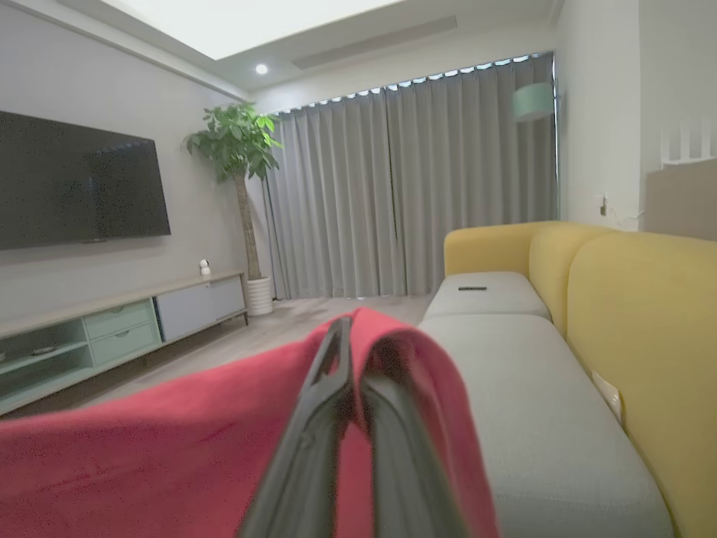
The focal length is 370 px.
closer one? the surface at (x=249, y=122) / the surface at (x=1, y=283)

surface at (x=1, y=283)

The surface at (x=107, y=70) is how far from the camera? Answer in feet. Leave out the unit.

8.4

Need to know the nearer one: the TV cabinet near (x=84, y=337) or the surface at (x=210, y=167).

TV cabinet near (x=84, y=337)

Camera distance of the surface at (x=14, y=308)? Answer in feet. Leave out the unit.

6.2

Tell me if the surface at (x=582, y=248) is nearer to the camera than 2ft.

No

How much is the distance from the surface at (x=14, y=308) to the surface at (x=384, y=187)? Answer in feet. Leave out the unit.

10.0

